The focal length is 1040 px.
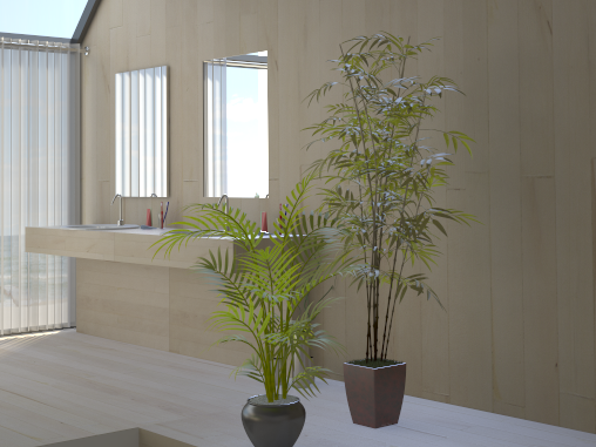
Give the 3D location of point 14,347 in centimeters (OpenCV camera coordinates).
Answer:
(-186, 81, 692)

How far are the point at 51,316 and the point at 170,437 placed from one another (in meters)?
3.31

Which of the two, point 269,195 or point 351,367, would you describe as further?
point 269,195

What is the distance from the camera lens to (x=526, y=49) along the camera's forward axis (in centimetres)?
464

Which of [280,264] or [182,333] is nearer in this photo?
[280,264]

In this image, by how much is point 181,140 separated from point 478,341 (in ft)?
8.75

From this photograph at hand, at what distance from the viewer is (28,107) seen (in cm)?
738

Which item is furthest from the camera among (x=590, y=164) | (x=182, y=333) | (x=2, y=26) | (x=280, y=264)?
(x=2, y=26)

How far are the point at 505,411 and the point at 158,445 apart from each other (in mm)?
1571

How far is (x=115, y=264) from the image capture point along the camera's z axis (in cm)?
716

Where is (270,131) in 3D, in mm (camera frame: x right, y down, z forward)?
(-161, -536, 6048)

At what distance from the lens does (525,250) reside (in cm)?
470

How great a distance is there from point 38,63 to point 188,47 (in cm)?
135

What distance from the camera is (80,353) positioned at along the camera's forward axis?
666 cm

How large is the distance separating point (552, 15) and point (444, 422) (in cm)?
187

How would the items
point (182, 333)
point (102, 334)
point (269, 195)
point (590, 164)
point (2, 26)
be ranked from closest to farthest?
point (590, 164) → point (269, 195) → point (182, 333) → point (102, 334) → point (2, 26)

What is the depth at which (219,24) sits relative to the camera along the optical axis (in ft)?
21.0

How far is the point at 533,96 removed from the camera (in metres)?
4.62

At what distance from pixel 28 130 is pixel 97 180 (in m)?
0.61

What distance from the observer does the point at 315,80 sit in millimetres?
5737

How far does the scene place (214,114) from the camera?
6.47 metres

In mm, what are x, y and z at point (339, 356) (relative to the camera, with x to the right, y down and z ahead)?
(225, 709, 5666)

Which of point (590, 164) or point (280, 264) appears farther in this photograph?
point (590, 164)
